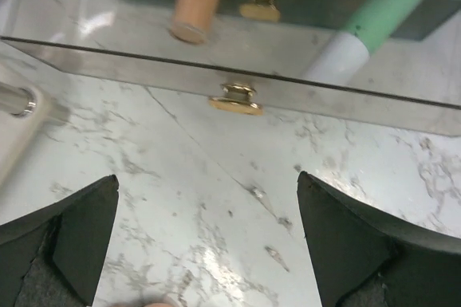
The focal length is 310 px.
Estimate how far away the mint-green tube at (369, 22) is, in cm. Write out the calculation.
True size ≈ 3.0 cm
Opposite edges: (356, 11), (387, 38)
Apparent size = √((387 - 356)² + (38 - 11)²) = 41 px
Distance from the camera = focal length · true size / apparent size = 310 · 3.0 / 41 = 22.7 cm
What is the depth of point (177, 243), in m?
0.332
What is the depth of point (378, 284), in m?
0.079
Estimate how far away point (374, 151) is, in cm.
31.7
